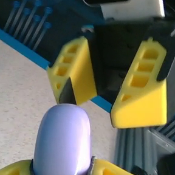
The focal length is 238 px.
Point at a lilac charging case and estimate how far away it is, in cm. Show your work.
Pixel: (61, 155)
Endpoints: (33, 164), (89, 171)
Size in pixels = sqrt((89 - 33)**2 + (171 - 164)**2) = 56 px
Physical size ~ 1.9 cm
Depth = focal length * physical size / size in pixels = 238 * 1.9 / 56 = 8.1 cm
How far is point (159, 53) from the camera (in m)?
0.156
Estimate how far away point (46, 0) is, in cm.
66.7
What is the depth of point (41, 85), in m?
0.622
